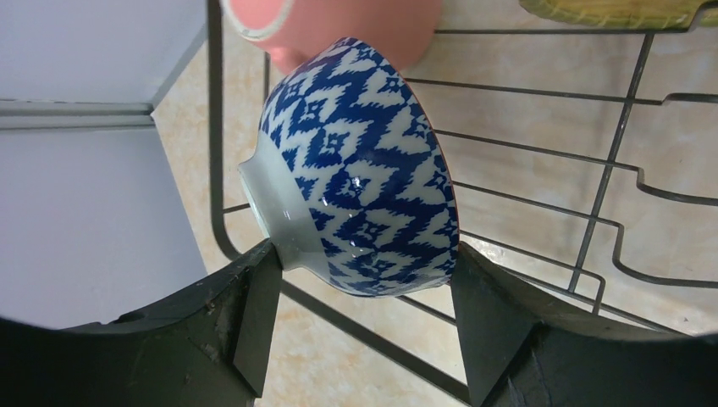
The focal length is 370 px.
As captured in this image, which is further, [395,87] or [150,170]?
[150,170]

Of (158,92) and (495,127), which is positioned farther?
(158,92)

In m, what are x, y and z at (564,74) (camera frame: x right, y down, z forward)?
(0.113, -0.073, 0.206)

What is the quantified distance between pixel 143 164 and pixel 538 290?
0.610 meters

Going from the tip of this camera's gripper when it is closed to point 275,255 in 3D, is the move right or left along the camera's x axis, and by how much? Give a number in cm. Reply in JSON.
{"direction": "left", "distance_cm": 3.2}

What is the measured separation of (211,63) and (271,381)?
40.0cm

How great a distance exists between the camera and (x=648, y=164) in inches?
7.51

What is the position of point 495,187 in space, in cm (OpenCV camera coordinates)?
(8.7, -1.1, 24.4)

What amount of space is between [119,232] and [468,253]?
541 millimetres

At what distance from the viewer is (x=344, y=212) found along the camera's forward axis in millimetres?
109

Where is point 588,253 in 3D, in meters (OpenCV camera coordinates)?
(0.133, 0.030, 0.217)

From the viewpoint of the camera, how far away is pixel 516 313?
0.261 ft

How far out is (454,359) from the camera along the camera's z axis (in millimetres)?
289

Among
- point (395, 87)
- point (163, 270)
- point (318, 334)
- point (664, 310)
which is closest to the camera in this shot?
point (395, 87)

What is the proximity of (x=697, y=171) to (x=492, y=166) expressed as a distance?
10.2 cm

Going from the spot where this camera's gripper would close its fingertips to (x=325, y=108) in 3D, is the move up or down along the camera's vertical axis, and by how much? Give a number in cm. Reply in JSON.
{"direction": "up", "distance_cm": 4.7}

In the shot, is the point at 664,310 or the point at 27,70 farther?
the point at 27,70

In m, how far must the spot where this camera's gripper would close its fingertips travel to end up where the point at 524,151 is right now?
0.137

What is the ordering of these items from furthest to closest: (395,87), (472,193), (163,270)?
(163,270), (472,193), (395,87)

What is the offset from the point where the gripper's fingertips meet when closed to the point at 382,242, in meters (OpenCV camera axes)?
(0.005, -0.007, -0.037)

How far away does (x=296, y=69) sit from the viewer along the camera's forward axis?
0.428 feet

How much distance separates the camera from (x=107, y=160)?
52.5cm

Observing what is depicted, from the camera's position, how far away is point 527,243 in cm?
23.7

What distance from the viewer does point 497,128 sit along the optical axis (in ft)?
0.772

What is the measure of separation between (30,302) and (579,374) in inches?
22.30

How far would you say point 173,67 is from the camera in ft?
1.556
